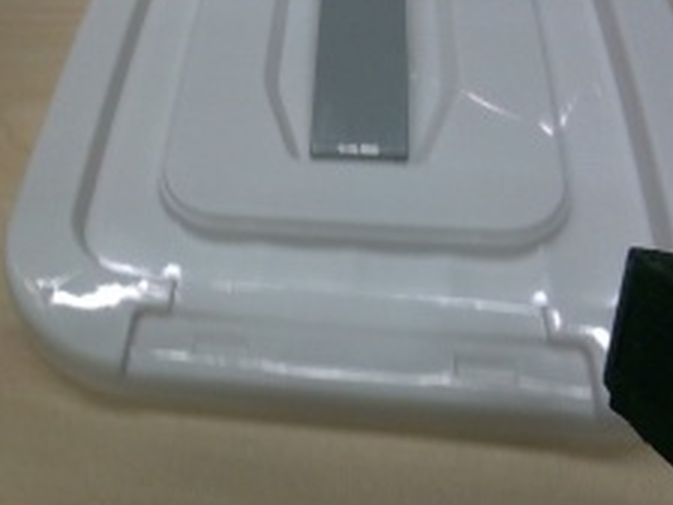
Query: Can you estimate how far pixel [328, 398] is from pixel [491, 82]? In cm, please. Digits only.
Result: 9.7
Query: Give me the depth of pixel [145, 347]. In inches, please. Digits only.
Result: 5.4
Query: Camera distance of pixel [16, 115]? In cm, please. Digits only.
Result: 18.4
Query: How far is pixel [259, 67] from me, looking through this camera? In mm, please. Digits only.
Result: 183
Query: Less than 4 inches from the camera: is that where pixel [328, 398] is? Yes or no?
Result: No.
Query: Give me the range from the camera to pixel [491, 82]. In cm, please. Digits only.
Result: 18.2
